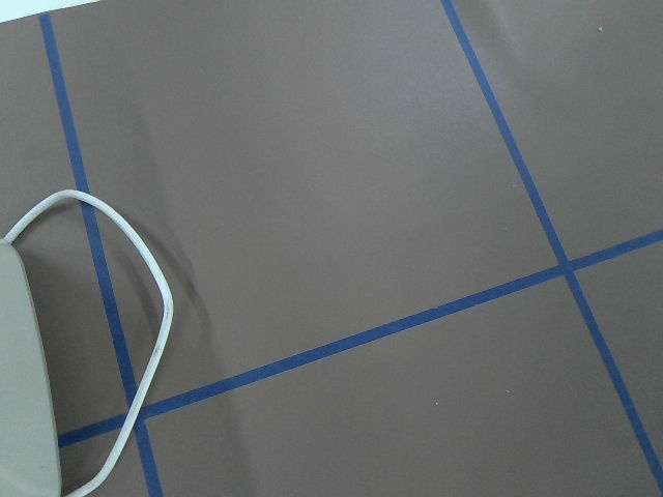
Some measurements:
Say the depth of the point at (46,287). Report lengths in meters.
0.411 m
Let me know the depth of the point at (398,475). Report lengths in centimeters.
39.7 cm
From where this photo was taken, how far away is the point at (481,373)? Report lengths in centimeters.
42.1 cm
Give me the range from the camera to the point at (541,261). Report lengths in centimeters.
45.0 cm
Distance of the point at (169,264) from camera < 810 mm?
yes
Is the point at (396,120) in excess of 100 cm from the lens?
no
